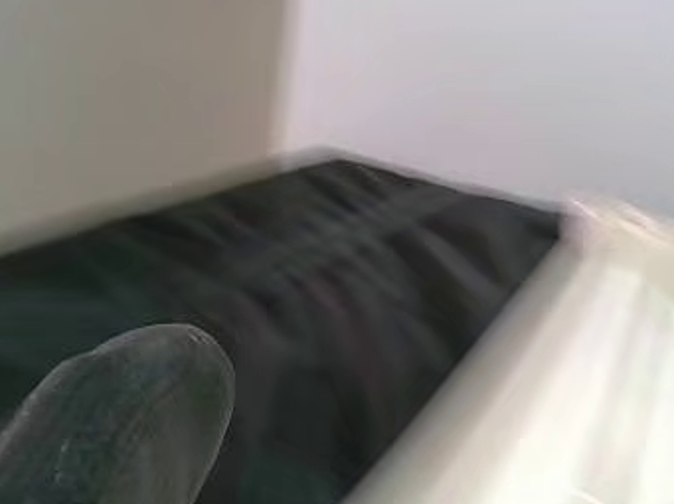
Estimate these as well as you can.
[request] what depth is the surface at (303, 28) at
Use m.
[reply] 0.875 meters, roughly.
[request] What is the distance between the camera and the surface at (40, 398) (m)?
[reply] The camera is 0.077 meters from the surface at (40, 398).
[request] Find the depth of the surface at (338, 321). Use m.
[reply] Estimated at 0.406 meters.
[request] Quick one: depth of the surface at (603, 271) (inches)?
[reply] About 18.7 inches.
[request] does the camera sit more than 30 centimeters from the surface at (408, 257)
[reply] Yep.
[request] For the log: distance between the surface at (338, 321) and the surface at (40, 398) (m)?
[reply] It comes to 0.331 meters.
